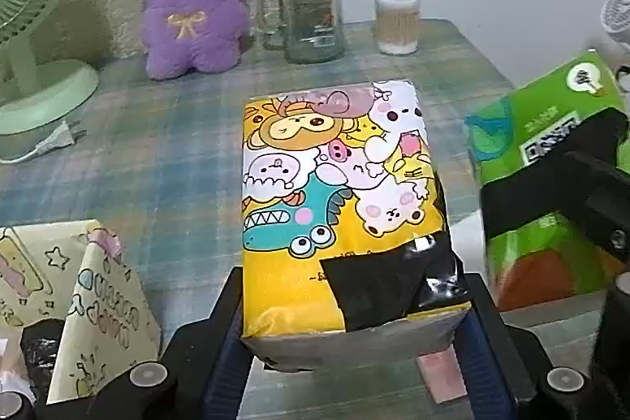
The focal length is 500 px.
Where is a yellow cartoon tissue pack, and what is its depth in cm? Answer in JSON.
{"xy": [348, 260], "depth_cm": 10.7}
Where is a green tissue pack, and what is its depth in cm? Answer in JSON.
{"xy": [542, 260], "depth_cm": 13.2}
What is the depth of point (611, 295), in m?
0.07
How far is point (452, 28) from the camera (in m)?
0.68
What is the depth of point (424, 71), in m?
0.57
